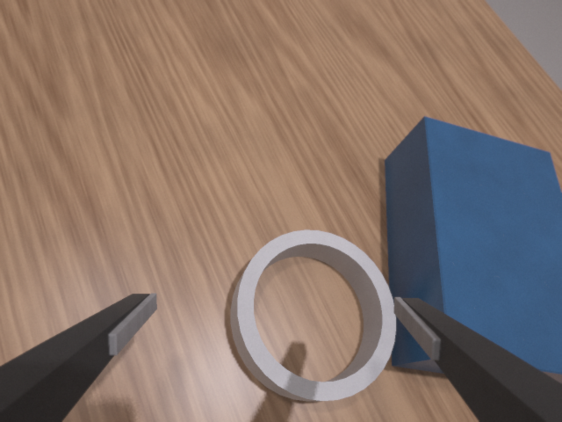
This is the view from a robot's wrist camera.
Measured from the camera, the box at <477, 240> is 22.3 cm away.
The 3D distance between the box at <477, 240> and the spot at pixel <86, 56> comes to 28.8 cm.
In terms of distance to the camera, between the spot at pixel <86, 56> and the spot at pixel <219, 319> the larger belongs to the spot at pixel <86, 56>.
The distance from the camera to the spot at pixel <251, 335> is 19.7 cm.
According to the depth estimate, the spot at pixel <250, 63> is 31.4 cm from the camera.
